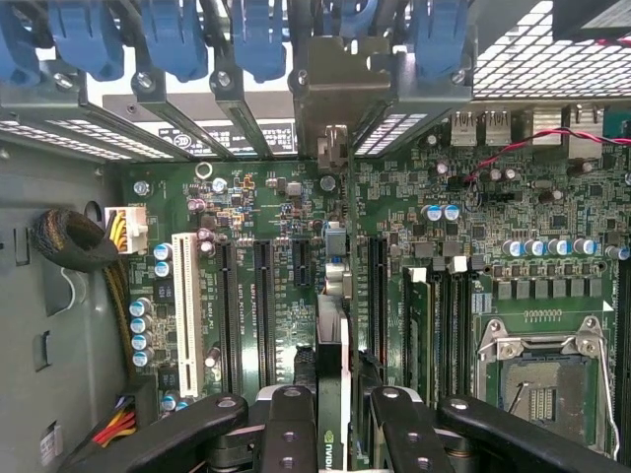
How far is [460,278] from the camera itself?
209 mm

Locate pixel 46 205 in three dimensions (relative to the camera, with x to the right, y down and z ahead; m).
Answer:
(-0.109, -0.015, 0.157)

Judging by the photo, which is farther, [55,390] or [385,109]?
[55,390]

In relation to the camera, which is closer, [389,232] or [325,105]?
[325,105]

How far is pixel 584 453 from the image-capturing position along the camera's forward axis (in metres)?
0.08

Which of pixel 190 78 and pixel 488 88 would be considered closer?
pixel 190 78

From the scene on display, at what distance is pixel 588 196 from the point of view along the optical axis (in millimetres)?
215

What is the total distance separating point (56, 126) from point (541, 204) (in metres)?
0.23

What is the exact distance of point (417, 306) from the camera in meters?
0.20

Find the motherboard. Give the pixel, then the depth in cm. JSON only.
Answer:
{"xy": [266, 196], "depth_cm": 21.0}

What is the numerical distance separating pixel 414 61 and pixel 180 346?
17.5cm

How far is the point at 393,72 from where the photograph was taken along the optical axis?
0.330 ft

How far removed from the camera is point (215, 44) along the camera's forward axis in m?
0.10

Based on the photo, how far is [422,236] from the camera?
0.700 ft

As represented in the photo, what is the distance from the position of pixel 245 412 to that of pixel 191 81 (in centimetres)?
8.4

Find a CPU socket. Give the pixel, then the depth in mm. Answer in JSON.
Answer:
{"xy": [537, 379], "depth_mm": 219}

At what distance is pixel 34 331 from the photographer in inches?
5.88

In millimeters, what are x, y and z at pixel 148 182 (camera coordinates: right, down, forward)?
(-89, -31, 208)

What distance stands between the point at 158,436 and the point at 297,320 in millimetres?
133

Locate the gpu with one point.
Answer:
[334, 326]
